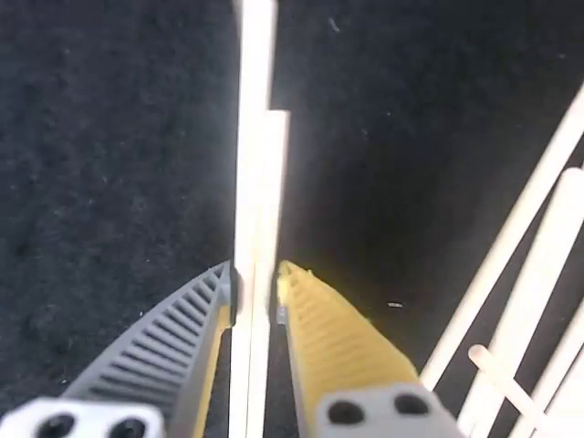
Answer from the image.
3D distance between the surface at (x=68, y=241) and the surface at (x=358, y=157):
3.4 inches
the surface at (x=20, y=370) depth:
5.5 inches
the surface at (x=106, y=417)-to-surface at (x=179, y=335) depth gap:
1.0 inches
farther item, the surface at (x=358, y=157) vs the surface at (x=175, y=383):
The surface at (x=358, y=157)
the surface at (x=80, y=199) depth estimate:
4.6 inches
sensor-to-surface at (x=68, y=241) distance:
4.8 inches
